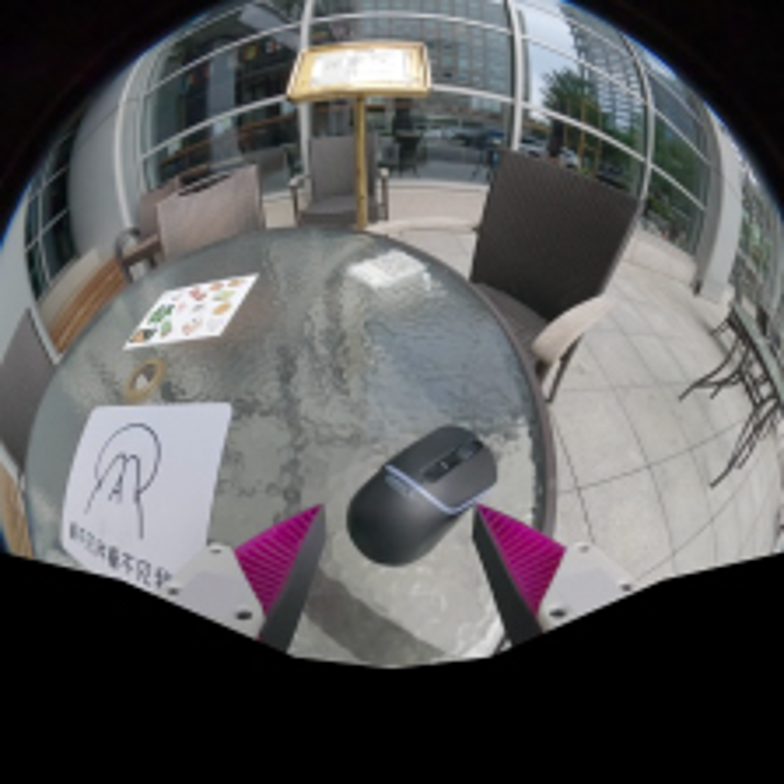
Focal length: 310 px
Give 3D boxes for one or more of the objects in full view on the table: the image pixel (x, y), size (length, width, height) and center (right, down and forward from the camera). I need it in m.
- black computer mouse: [421, 491]; [0.110, 0.057, 0.040]; [0.022, 0.068, 0.193] m

